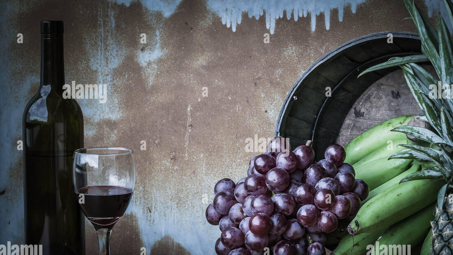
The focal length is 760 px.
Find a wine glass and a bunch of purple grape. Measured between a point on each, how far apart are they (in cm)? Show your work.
Wine glass: pixel (103, 203), depth ≈ 84.5 cm
Bunch of purple grape: pixel (283, 208), depth ≈ 88.3 cm
Offset across the image ≈ 20.0 cm
Depth offset = 88.3 - 84.5 = 3.8 cm
Total distance = sqrt(offset across the image^2 + depth offset^2) = sqrt(20.0^2 + 3.8^2) = 20.4 cm
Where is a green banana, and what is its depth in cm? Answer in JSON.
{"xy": [394, 205], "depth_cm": 89.1}
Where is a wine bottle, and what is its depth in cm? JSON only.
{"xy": [52, 163], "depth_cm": 90.2}
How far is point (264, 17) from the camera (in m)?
1.041
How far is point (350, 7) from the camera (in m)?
1.035
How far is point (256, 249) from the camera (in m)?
0.885
